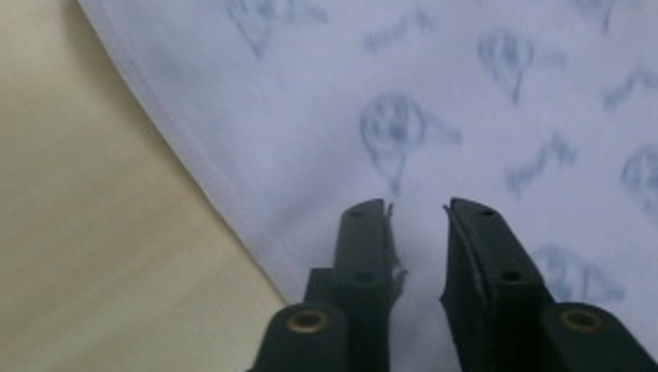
How far away does pixel [606, 146] sit from the point where this was shot, in mm?
=> around 166 millimeters
How far into the scene is pixel [414, 306], counting from the camera, in mm?
=> around 108 millimeters
ok so pixel [333, 216] and pixel [460, 222], which one is further away from the camera in this shot
=> pixel [333, 216]
Can you tell how far pixel [195, 144] is from the camera, in mm?
=> around 136 millimeters
Depth of pixel [215, 72] from the viewer, in mm?
=> around 138 millimeters
Checking: how far is pixel [160, 183] from my camera right now, in mm?
=> around 132 millimeters
Judging from the image, how far is pixel [414, 306] from pixel [460, 222], in mm?
=> around 25 millimeters
